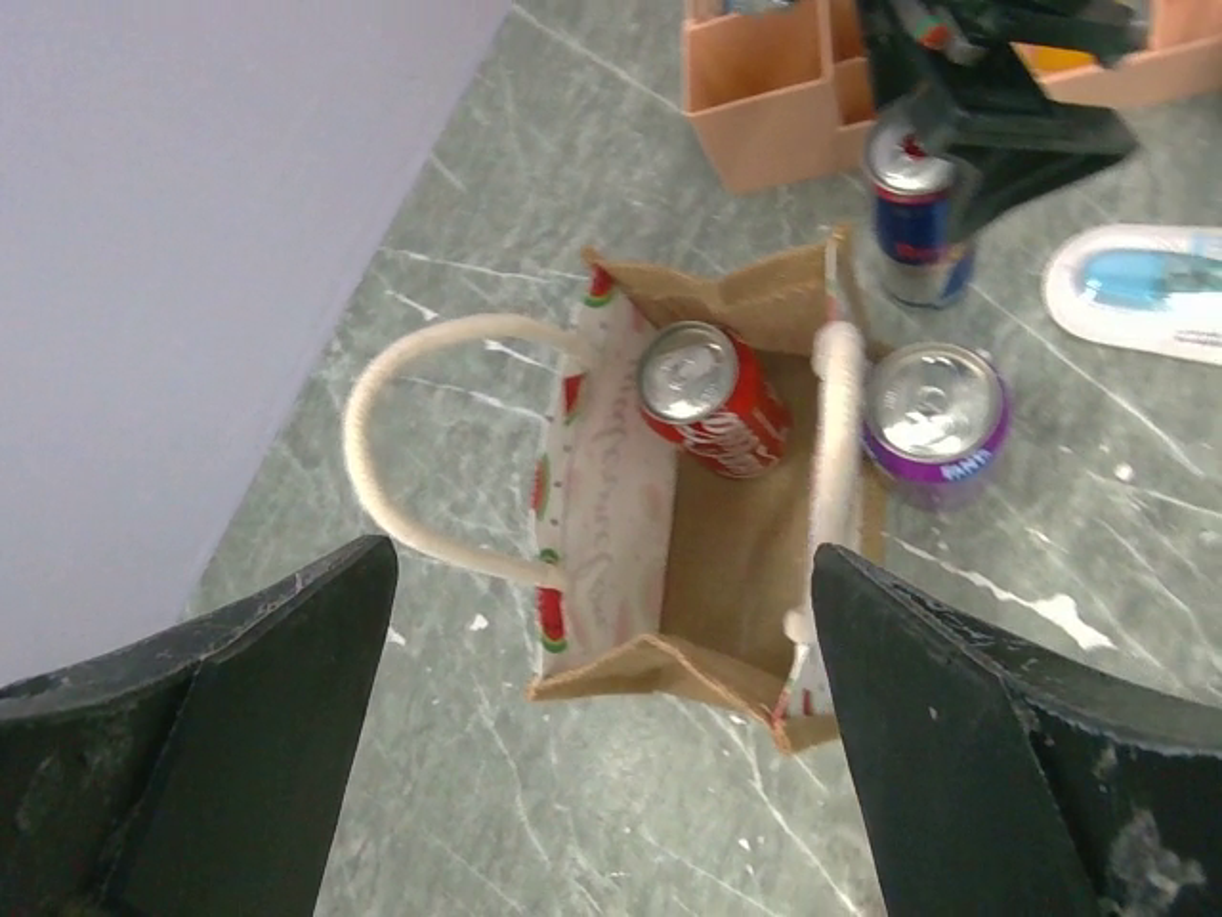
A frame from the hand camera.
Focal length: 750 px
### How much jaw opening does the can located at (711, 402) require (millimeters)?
Approx. 59 millimeters.

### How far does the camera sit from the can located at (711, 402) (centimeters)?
Approx. 36 centimeters.

